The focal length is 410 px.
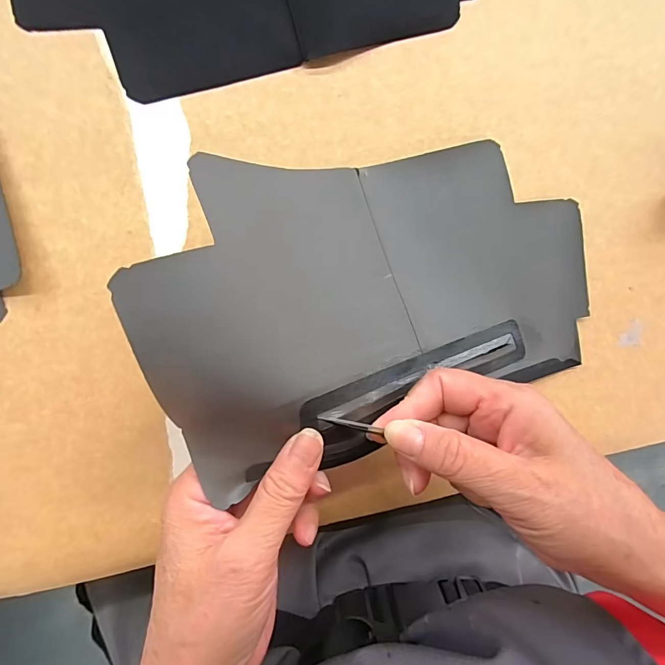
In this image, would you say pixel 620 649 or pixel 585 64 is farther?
pixel 585 64

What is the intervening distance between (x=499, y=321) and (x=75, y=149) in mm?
284

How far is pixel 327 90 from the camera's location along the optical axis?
0.841ft

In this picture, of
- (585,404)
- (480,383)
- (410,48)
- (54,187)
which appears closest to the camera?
(480,383)

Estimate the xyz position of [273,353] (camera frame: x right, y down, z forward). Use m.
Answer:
(-0.027, 0.009, 0.186)

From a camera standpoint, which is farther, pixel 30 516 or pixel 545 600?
pixel 30 516

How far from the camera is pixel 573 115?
282mm

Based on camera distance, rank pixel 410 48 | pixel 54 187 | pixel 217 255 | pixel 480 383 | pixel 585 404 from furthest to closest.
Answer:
1. pixel 585 404
2. pixel 410 48
3. pixel 54 187
4. pixel 480 383
5. pixel 217 255

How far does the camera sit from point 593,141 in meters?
0.287

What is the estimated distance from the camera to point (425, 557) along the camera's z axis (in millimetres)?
282

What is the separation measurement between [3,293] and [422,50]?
296 millimetres

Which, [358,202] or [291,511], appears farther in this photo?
[358,202]

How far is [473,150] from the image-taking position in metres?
0.270

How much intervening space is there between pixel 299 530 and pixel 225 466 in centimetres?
5.0

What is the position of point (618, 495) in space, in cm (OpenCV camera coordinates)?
(12.1, 6.9, 17.3)

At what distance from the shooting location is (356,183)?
0.249 metres

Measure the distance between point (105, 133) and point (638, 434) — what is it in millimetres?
411

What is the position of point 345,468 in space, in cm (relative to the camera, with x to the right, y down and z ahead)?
(0.9, 9.3, 27.7)

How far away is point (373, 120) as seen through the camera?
26.3 cm

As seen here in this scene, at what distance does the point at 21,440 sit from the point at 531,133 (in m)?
0.379

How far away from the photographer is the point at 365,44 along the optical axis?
257 mm

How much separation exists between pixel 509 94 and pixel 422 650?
326mm

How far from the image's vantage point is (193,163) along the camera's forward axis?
18.0cm
